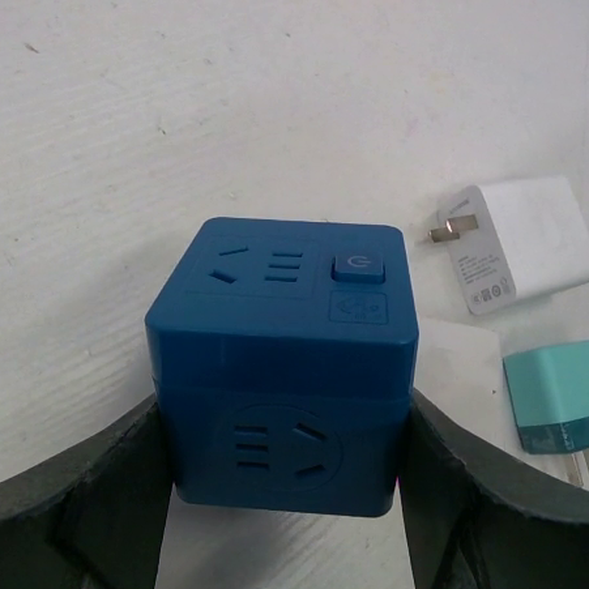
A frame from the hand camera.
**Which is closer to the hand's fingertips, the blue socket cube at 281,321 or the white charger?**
The blue socket cube

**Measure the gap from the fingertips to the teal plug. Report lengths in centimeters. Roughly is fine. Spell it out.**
Thirteen centimetres

